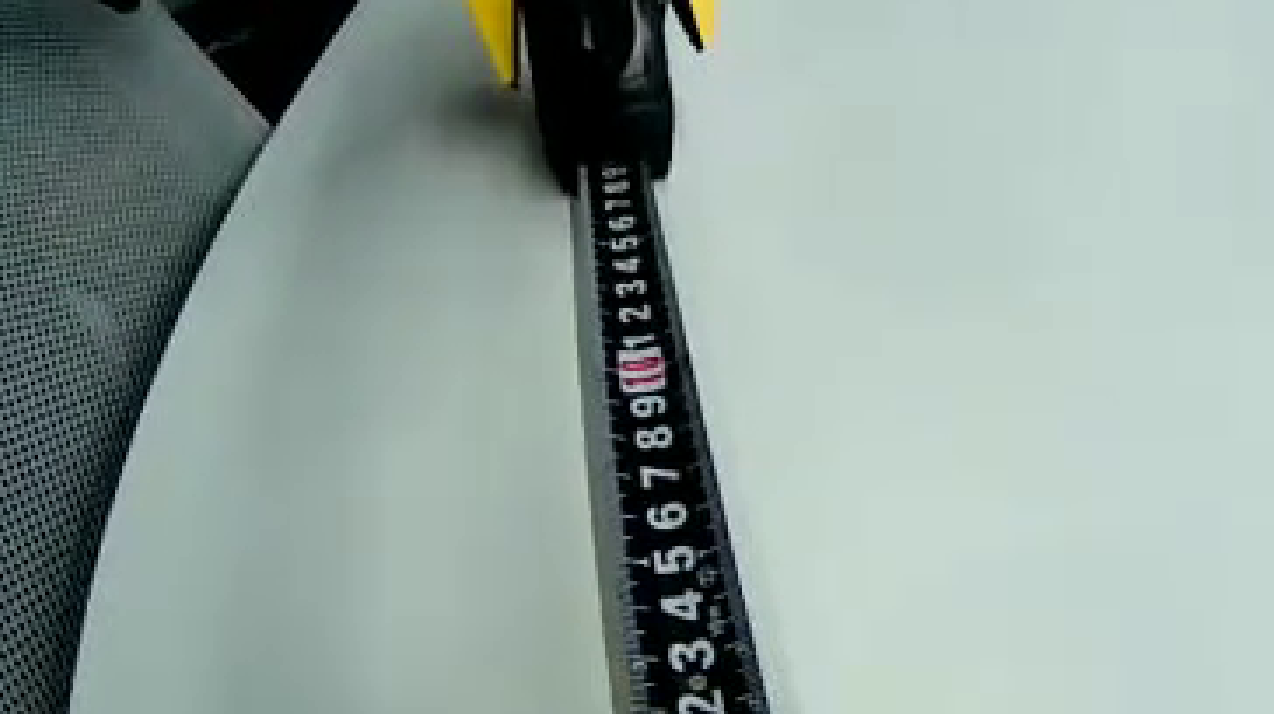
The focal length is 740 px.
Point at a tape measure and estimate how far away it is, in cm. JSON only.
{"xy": [691, 684], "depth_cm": 12.2}
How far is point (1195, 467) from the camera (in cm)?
15.8
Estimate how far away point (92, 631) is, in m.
0.144
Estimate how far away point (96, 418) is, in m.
0.203
